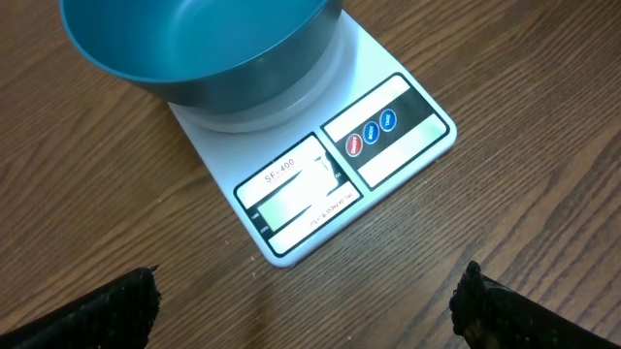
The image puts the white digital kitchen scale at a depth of 21.0 cm.
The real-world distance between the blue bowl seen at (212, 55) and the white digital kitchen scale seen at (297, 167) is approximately 10.3 cm.
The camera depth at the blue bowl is 22.7 cm.
